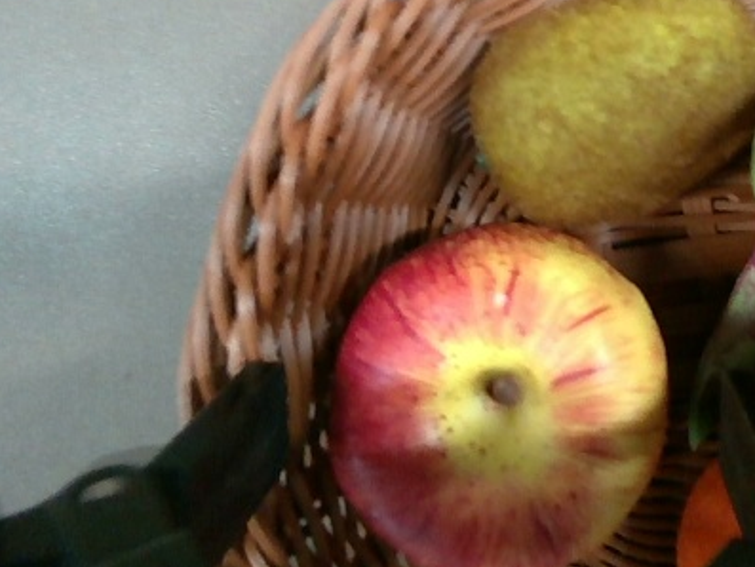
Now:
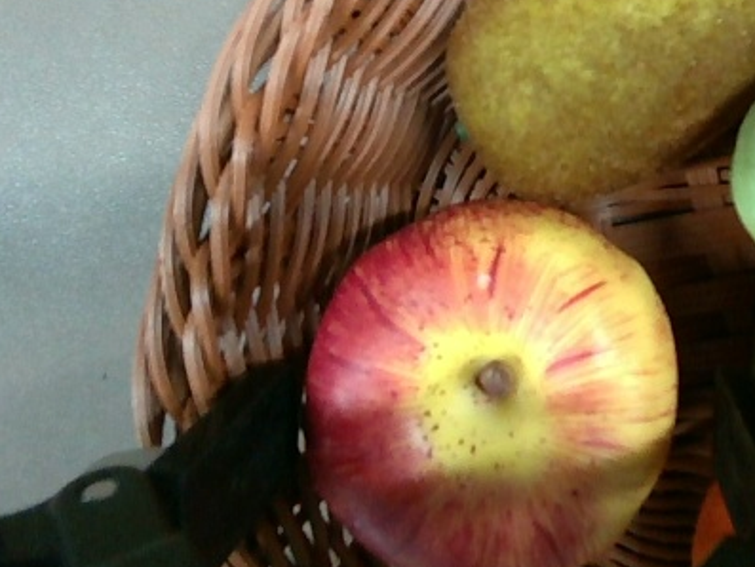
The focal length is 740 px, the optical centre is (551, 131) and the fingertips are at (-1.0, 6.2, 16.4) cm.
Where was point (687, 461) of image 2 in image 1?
[674, 470]
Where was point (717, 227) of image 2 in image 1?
[708, 253]
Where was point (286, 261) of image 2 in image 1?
[318, 274]
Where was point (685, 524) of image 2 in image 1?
[669, 528]
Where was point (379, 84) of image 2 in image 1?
[408, 114]
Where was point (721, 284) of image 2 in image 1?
[710, 306]
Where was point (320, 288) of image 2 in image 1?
[345, 299]
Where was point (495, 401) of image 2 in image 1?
[503, 409]
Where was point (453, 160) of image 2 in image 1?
[467, 183]
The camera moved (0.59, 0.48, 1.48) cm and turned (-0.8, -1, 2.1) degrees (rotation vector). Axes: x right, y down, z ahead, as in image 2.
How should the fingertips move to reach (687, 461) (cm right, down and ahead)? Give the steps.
Match in image 1: (674, 470)
Lens distortion: small
Corrected for the turn = (674, 470) rotated by (0.8, 1, -2.1) degrees = (699, 454)
Disparity in x = 699 - 687 = 12 px
Pixels from centre = 699 - 551 = 148 px
Depth = (focal length * move right - pixels from centre * move ahead) / disparity = (740 * 0.59 - 148 * 1.48) / 12 = (436.6 - 219.04) / 12 = 217.56 / 12 = 18.1 cm
Right of the camera = (x - centre x) * depth / focal length = (687 - 551) * 18.1 / 740 = 3.3 cm
Down from the camera = (y - centre y) * depth / focal length = (461 - 131) * 18.1 / 740 = 8.1 cm
Offset = (right, down, depth) - fingertips = (3.3, 8.1, 18.1) - (-1.0, 6.2, 16.4) = (4.3, 1.9, 1.7) cm
Between the fingers? no
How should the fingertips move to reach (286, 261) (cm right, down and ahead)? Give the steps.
Match in image 1: (318, 274)
Lens distortion: small
Corrected for the turn = (318, 274) rotated by (0.8, 1, -2.1) degrees = (338, 271)
Disparity in x = 338 - 286 = 52 px
Pixels from centre = 338 - 551 = -213 px
Depth = (focal length * move right - pixels from centre * move ahead) / disparity = (740 * 0.59 - (-213) * 1.48) / 52 = (436.6 - (-315.24)) / 52 = 751.84 / 52 = 14.5 cm
Right of the camera = (x - centre x) * depth / focal length = (286 - 551) * 14.5 / 740 = -5.2 cm
Down from the camera = (y - centre y) * depth / focal length = (261 - 131) * 14.5 / 740 = 2.5 cm
Offset = (right, down, depth) - fingertips = (-5.2, 2.5, 14.5) - (-1.0, 6.2, 16.4) = (-4.2, -3.7, -1.9) cm
Between the fingers? no
